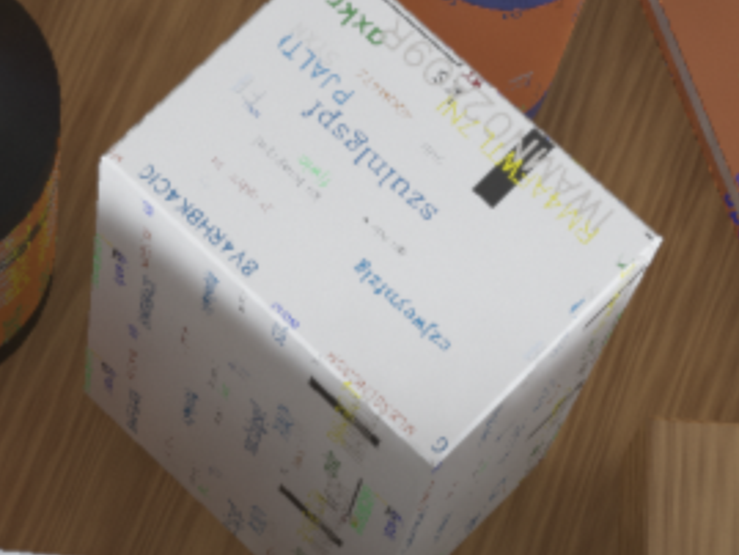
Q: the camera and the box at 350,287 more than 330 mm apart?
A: Yes.
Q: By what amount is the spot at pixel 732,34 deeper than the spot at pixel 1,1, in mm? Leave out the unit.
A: 117
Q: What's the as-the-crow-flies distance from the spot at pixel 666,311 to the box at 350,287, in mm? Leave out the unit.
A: 187
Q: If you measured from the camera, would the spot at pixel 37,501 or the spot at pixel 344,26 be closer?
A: spot at pixel 344,26
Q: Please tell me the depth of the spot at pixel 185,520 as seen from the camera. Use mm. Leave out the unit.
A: 805
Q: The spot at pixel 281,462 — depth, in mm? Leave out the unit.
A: 729
